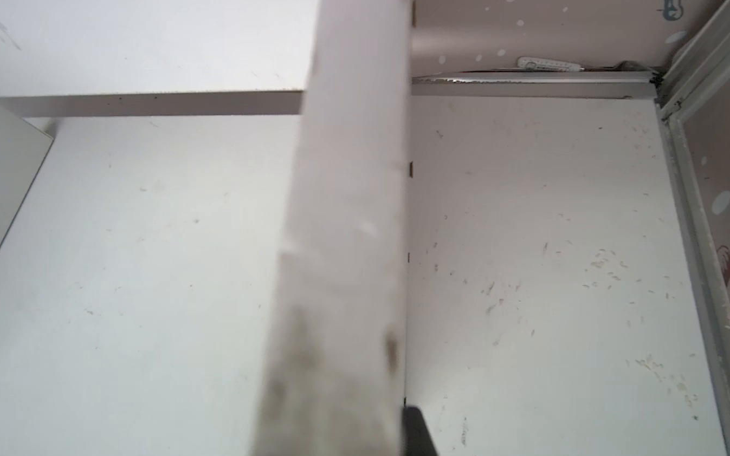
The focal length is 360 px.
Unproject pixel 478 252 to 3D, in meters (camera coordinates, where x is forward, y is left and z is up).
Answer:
(0.405, -0.125, -0.025)

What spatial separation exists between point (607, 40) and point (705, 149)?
171 mm

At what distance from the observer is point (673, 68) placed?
0.456 m

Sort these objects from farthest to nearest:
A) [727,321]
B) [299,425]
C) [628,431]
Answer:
[727,321]
[628,431]
[299,425]

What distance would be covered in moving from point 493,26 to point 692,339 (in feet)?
1.286

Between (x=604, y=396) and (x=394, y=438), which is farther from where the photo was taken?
(x=604, y=396)

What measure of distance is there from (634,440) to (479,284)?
0.593 ft

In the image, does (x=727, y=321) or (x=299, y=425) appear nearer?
(x=299, y=425)

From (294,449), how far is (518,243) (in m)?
0.388

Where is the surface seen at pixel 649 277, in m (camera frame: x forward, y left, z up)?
(0.380, -0.293, -0.047)

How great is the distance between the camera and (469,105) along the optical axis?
475mm

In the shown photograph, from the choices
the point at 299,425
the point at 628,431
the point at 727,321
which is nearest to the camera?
the point at 299,425

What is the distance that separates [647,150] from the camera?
1.407ft

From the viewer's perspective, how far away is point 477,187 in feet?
1.421

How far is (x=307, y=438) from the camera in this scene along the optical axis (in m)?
0.063

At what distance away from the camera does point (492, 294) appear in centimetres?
38.8

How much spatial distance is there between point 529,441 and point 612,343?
0.122 metres

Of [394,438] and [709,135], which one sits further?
[709,135]

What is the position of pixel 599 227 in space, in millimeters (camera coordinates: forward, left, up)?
(403, -257, 1)

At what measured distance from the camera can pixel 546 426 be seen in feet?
1.117

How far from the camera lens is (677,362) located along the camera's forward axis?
0.350m

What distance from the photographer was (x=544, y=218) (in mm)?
413

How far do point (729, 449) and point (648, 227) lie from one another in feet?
0.649
